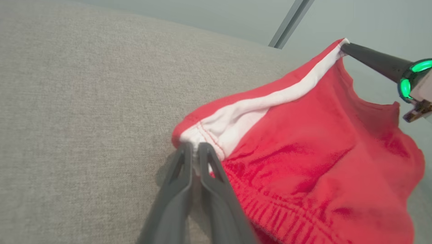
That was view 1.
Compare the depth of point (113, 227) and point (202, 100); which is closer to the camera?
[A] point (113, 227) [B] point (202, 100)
A

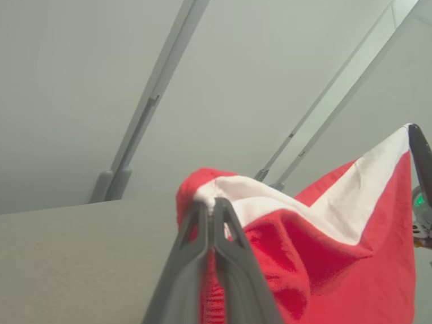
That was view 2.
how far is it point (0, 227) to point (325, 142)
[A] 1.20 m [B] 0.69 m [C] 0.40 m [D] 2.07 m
A

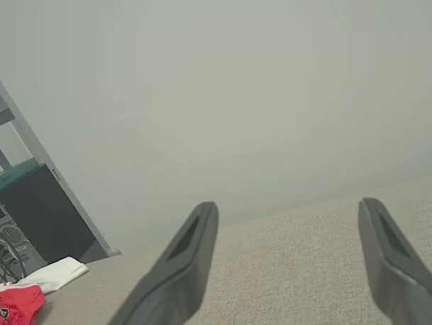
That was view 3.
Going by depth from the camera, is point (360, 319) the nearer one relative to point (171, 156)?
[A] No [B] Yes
B

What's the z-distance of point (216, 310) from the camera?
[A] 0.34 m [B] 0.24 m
A

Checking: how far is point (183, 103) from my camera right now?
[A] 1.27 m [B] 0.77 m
B

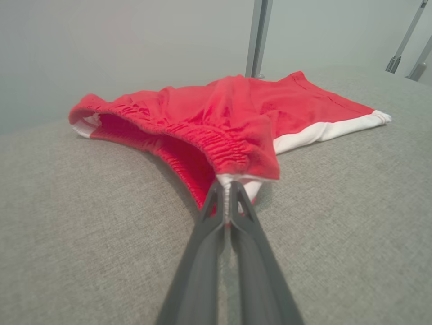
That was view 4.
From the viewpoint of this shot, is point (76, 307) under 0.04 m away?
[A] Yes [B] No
B

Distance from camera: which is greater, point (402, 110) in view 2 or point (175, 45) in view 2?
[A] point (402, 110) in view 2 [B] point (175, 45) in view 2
A

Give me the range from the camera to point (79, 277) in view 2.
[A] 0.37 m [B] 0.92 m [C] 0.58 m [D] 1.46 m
A

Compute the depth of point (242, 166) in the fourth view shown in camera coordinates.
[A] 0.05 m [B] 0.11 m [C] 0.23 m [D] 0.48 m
B

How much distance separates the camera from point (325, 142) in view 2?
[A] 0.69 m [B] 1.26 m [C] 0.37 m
B

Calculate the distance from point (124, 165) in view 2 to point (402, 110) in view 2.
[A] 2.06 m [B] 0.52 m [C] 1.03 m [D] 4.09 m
C

